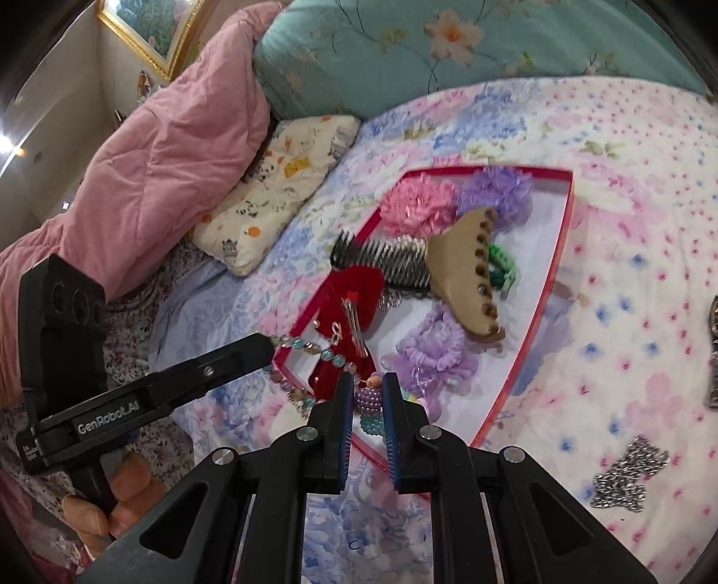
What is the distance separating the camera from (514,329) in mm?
180

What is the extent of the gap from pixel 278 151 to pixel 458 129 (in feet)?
1.51

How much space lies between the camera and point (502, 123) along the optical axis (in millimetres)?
307

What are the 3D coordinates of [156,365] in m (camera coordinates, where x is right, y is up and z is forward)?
(-0.482, -0.131, 0.496)

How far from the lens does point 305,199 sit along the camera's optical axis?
0.54 meters

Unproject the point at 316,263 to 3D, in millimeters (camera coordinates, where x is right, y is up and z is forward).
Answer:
(-67, 61, 375)

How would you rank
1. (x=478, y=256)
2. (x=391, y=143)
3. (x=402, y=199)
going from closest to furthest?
(x=478, y=256) < (x=402, y=199) < (x=391, y=143)

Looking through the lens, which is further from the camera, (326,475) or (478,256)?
(478,256)

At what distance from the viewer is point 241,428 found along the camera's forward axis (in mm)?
301

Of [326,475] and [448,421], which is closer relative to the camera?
[326,475]

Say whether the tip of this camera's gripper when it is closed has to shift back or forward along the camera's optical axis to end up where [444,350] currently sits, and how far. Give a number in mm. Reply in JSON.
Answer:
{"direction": "forward", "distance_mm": 59}

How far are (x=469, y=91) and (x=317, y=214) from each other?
35.0 cm

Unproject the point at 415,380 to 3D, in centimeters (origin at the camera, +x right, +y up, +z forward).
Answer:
(3.5, -5.0, 18.4)

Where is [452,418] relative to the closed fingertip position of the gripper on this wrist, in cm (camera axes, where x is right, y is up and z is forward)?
(5.9, -3.9, 4.4)

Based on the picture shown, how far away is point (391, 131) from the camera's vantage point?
0.46 metres

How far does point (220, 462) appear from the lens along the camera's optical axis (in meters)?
0.06

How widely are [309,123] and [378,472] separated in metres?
0.70

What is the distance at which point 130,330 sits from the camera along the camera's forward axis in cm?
49.1

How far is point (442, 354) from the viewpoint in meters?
0.19

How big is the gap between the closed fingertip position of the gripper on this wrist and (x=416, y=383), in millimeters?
65

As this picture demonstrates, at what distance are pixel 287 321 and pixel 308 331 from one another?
62 mm

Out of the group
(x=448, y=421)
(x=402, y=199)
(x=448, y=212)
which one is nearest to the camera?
(x=448, y=421)

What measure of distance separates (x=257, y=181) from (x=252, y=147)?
0.09m

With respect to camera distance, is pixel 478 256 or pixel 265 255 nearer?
pixel 478 256

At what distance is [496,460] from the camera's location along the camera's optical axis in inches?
2.67

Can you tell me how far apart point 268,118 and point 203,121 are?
0.20 m

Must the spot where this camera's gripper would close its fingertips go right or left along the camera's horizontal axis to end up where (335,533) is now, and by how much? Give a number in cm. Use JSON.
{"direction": "left", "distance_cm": 2.5}
